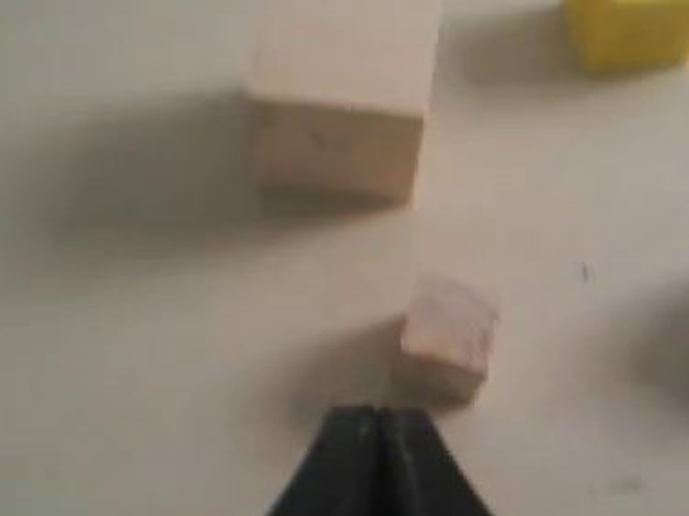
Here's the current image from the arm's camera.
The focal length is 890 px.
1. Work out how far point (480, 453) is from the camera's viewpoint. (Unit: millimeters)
Looks like 387 millimeters.
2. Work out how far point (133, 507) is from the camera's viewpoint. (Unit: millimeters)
Looks like 375 millimeters.
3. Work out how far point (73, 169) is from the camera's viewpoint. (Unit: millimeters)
Looks like 463 millimeters.
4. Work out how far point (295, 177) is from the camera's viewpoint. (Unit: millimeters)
Looks like 444 millimeters.
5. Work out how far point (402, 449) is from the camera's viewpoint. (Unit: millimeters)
Looks like 102 millimeters.
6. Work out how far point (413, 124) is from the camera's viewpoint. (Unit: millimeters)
Looks like 391 millimeters.
